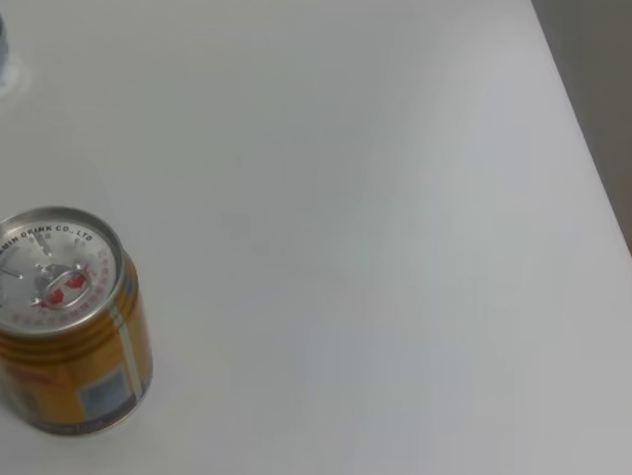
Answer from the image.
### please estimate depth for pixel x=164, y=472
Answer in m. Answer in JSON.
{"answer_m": 0.367}

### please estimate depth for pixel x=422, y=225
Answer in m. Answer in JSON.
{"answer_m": 0.460}

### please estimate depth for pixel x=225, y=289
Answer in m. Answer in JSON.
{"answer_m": 0.426}

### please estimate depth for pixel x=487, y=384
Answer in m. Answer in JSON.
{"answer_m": 0.404}

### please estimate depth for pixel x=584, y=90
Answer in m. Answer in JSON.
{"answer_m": 0.959}

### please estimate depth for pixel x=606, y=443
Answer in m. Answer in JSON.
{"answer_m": 0.390}

